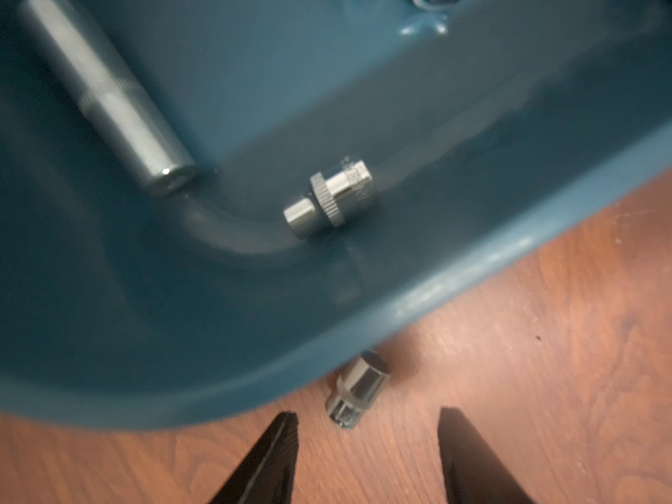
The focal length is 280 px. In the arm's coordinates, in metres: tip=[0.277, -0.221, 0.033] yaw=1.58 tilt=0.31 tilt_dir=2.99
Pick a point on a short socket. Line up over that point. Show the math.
Short socket: pixel (361, 382)
Where the gripper would land: (371, 401)
Gap right in the image ≈ -0.003 m
Gap up in the image ≈ 0.007 m
Image right, in the arm's axes = (cos(yaw), sin(yaw)) = (cos(1.58), sin(1.58)) = (-0.009, 1.000)
Image up, in the arm's axes = (-sin(yaw), cos(yaw)) = (-1.000, -0.009)
Move = gap right × image right + gap up × image up = -0.003 × (-0.009, 1.000) + 0.007 × (-1.000, -0.009) = (-0.007, -0.003) m
Goal = tip + move = (0.277, -0.221) + (-0.007, -0.003) = (0.270, -0.224) m
Length of the move = √((-0.007)² + (-0.003)²) = 0.008 m
Lined up already (within 0.02 m)? 0.008 < 0.02, so yes
